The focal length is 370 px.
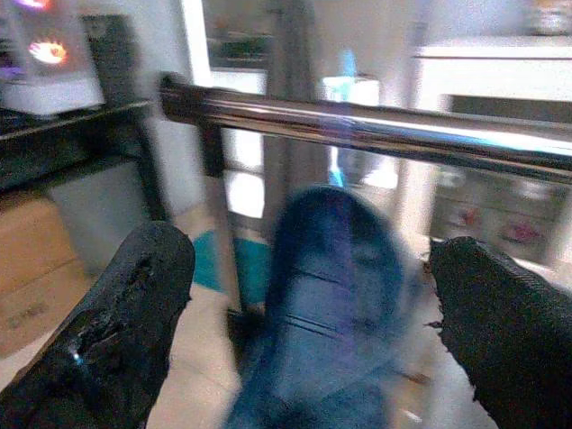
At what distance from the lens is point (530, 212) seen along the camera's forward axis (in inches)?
30.46

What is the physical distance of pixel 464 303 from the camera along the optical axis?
0.09m

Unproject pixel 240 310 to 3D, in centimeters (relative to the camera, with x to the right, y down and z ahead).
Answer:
(-4.2, 9.0, 34.1)

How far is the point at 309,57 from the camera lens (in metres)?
1.06

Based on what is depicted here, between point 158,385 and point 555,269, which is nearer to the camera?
point 158,385

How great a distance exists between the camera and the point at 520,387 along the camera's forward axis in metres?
0.07

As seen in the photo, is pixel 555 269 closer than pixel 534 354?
No

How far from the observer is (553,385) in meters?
0.06

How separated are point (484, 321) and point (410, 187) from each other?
0.75 meters

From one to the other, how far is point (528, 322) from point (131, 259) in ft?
0.26

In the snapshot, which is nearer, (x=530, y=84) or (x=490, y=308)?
(x=490, y=308)

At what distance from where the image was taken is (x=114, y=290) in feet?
0.22

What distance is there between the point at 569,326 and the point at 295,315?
314mm

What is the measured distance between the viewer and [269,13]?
1.04 m

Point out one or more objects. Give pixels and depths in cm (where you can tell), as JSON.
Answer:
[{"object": "denim garment", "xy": [331, 296]}, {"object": "rail", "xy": [357, 121], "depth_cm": 18.4}]

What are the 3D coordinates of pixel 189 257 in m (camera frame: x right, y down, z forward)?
(-0.024, 0.011, 0.091)

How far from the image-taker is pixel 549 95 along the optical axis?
593 mm
